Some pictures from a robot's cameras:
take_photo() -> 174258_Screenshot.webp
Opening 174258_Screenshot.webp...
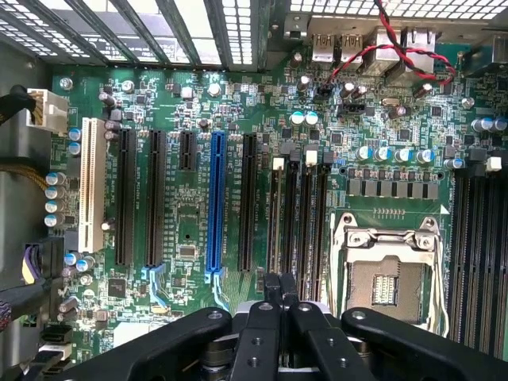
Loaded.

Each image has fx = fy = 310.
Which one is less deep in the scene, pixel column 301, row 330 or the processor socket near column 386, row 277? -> Measured from the camera, the closer of pixel column 301, row 330 and the processor socket near column 386, row 277 is pixel column 301, row 330.
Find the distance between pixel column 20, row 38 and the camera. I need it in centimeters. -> The distance between the lens and pixel column 20, row 38 is 17.2 cm.
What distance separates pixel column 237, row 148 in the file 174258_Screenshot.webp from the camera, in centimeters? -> Along the camera's viewing axis, pixel column 237, row 148 in the file 174258_Screenshot.webp is 21.0 cm out.
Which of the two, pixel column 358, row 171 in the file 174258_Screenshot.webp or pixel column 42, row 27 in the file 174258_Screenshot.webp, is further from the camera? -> Between pixel column 42, row 27 in the file 174258_Screenshot.webp and pixel column 358, row 171 in the file 174258_Screenshot.webp, the one that lies farther from the camera is pixel column 358, row 171 in the file 174258_Screenshot.webp.
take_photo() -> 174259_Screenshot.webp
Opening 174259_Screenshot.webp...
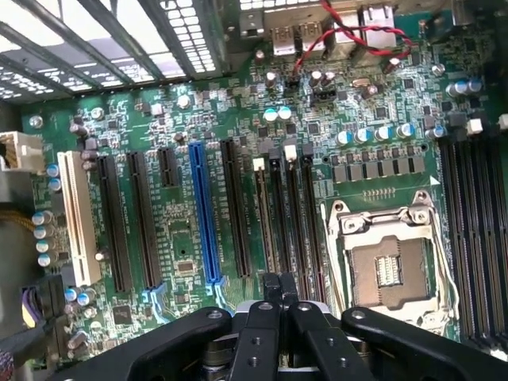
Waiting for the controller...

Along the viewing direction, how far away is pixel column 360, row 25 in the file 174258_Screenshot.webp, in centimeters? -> From the lens, pixel column 360, row 25 in the file 174258_Screenshot.webp is about 17.8 cm away.
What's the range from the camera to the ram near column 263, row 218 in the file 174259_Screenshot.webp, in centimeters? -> Seen from the camera, the ram near column 263, row 218 in the file 174259_Screenshot.webp lies at a depth of 20.6 cm.
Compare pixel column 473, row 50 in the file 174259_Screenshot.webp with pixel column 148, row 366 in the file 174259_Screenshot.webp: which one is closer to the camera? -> Measured from the camera, the closer of pixel column 473, row 50 in the file 174259_Screenshot.webp and pixel column 148, row 366 in the file 174259_Screenshot.webp is pixel column 148, row 366 in the file 174259_Screenshot.webp.
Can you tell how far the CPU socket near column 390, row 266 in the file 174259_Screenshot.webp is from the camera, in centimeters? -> From where the picture was taken, the CPU socket near column 390, row 266 in the file 174259_Screenshot.webp is about 20.7 cm away.
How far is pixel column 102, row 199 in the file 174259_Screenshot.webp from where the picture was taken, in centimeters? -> Relative to the camera, pixel column 102, row 199 in the file 174259_Screenshot.webp sits at a depth of 20.0 cm.
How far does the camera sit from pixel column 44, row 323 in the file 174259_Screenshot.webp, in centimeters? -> From where the picture was taken, pixel column 44, row 323 in the file 174259_Screenshot.webp is about 16.3 cm away.
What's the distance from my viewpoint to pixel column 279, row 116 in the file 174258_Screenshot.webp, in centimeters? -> The scene depth at pixel column 279, row 116 in the file 174258_Screenshot.webp is 20.9 cm.
